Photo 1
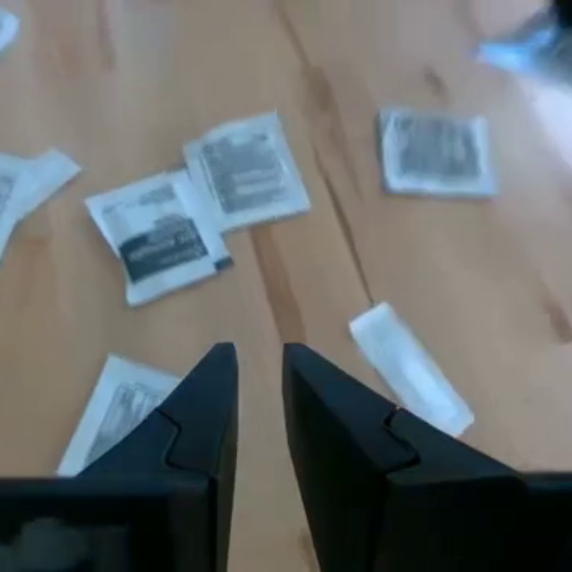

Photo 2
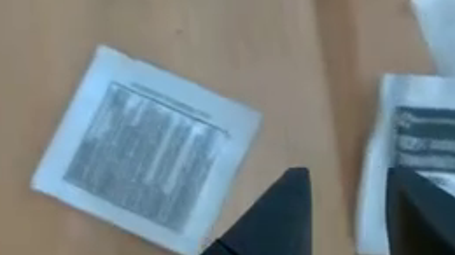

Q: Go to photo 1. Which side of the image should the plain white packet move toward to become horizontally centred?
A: left
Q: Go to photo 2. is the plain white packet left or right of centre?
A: left
